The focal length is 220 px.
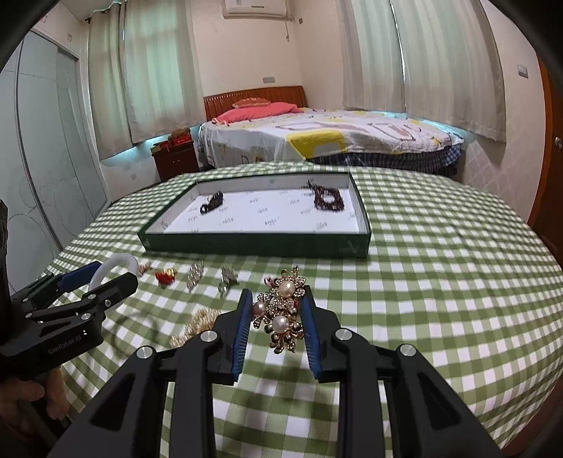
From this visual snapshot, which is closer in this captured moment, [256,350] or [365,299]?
[256,350]

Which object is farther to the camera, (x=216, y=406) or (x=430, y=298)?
(x=430, y=298)

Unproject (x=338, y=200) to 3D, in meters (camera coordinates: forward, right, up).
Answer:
(0.338, 0.105, 0.068)

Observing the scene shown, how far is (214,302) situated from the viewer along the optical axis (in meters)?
0.213

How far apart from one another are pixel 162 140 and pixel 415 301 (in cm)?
267.6

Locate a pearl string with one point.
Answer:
(197,324)

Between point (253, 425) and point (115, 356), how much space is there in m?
0.159

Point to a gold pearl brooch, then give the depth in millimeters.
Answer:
(282, 317), 113 millimeters

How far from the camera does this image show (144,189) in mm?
2281

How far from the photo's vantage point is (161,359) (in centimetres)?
6.4

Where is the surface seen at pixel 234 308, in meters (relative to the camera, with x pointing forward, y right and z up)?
(0.204, -0.040, -0.066)

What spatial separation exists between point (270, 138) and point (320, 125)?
0.939ft

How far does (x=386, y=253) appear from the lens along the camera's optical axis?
237 mm

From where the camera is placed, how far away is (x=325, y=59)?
1.825m

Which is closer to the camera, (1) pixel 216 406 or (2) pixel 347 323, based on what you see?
(1) pixel 216 406

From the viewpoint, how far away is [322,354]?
6.8 centimetres

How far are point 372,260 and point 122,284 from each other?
253 mm

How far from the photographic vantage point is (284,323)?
0.363 feet

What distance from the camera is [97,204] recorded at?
173.5 cm
